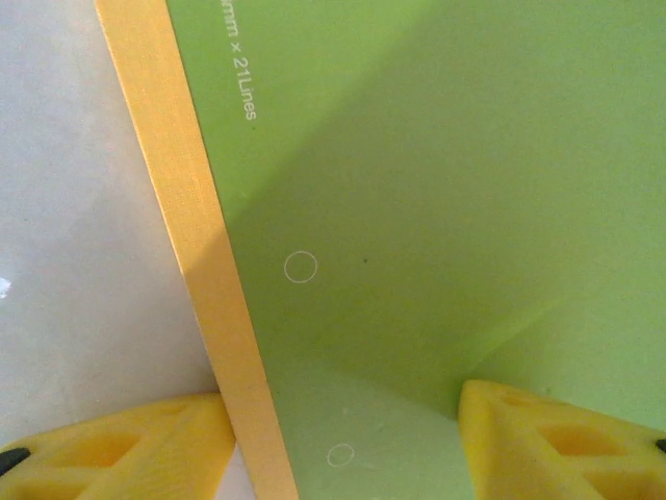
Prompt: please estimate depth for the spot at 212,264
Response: 7.3 centimeters

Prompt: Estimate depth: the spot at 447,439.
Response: 10.6 centimeters

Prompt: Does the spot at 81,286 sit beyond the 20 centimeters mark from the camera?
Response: nope

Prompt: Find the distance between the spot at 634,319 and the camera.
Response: 11.3 centimeters

